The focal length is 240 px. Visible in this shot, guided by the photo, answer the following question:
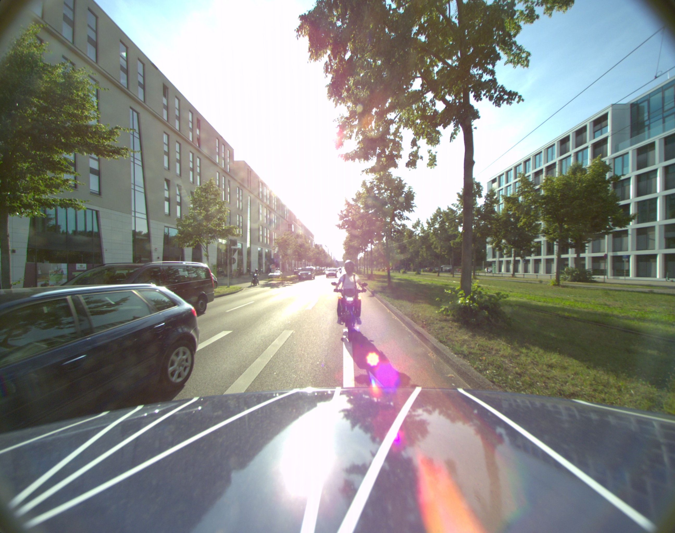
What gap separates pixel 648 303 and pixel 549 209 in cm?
815

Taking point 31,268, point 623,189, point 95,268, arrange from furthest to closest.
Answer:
point 623,189 > point 95,268 > point 31,268

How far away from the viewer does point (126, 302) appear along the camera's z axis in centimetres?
279

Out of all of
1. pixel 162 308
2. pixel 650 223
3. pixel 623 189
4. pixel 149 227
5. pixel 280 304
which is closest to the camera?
pixel 162 308

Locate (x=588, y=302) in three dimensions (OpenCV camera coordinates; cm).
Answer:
(1018, 136, 967)

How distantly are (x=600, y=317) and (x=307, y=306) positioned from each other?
31.9ft

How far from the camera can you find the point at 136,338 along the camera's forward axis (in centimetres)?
260

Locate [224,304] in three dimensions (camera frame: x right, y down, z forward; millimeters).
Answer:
(-5674, 1783, 11815)

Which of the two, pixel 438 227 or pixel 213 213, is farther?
pixel 438 227

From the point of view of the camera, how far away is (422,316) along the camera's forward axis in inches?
272

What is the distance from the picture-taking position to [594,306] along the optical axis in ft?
26.0

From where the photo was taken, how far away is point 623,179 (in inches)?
1258

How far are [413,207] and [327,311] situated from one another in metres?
9.93

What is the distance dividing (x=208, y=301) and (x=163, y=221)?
86.9ft

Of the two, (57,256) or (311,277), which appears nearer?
(57,256)

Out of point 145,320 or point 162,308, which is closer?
point 145,320

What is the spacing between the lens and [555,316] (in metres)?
7.25

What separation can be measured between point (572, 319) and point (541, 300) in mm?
3778

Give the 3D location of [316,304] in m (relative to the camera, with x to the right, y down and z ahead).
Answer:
(-1.07, 1.64, 11.02)

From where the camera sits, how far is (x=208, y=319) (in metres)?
8.37

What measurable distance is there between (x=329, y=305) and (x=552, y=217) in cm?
1619

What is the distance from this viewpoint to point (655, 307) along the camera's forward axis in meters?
8.72

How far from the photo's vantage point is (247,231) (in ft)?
175
